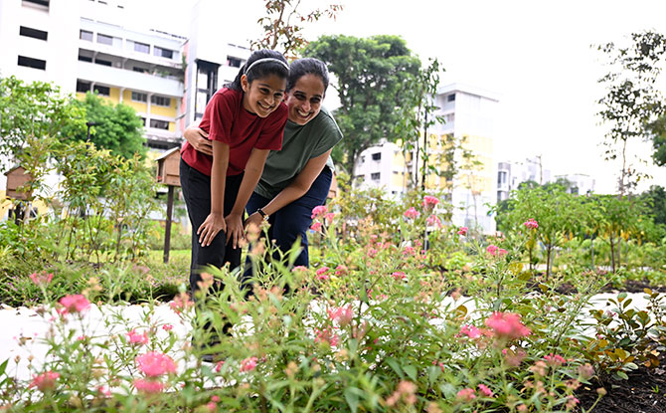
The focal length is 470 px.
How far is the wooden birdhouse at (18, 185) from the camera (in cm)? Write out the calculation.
Edges: (18, 166), (19, 200)
Actual size: about 34.7 cm
Apparent size = sqrt((19 - 18)^2 + (200 - 166)^2) = 34 px
Distance = focal length * actual size / apparent size = 470 * 34.7 / 34 = 479.7 cm
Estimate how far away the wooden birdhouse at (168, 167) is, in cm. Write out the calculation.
Edges: (175, 147), (173, 186)
Actual size: about 38.9 cm
Apparent size = sqrt((175 - 173)^2 + (186 - 147)^2) = 39 px
Distance = focal length * actual size / apparent size = 470 * 38.9 / 39 = 468.8 cm
